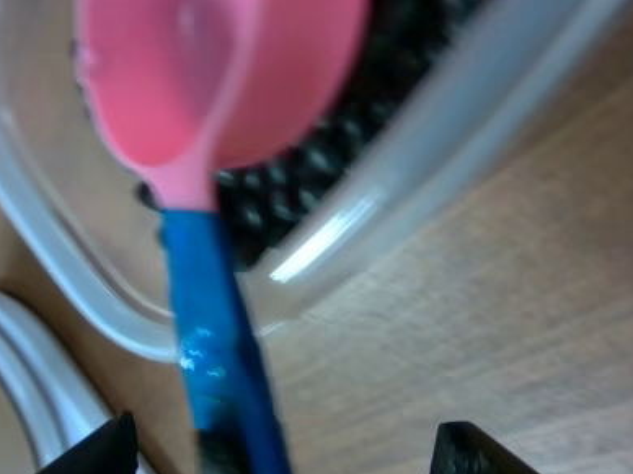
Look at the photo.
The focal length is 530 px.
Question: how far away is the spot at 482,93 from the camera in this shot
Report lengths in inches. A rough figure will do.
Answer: 3

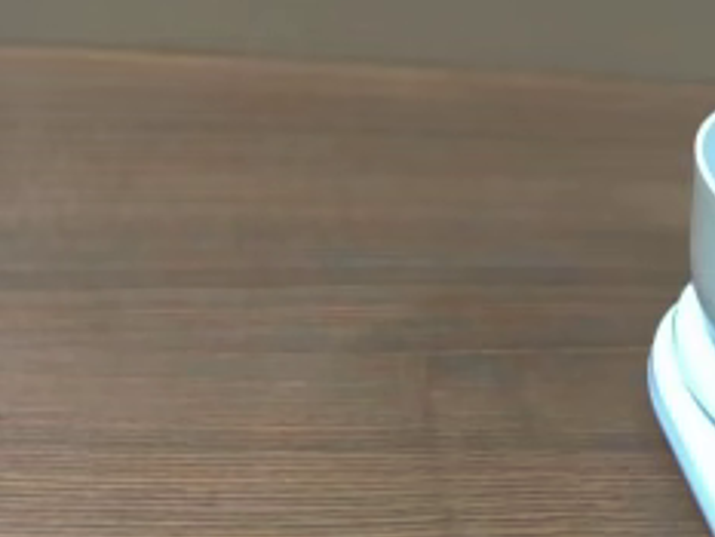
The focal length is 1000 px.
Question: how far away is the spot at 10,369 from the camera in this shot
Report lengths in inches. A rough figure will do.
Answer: 14

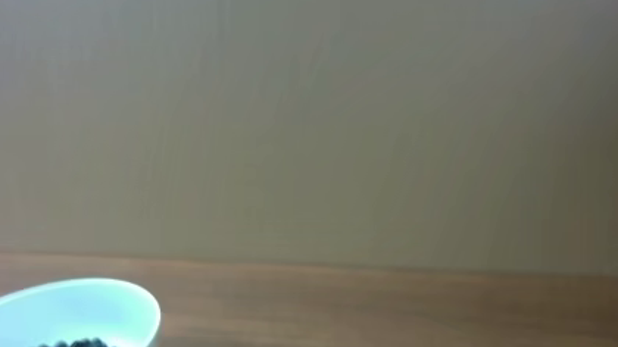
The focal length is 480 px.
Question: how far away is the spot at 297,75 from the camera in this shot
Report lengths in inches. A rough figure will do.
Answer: 23

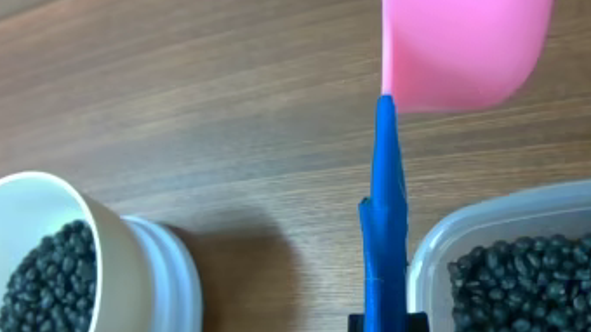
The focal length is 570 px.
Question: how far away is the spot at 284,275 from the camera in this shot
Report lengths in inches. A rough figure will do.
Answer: 15

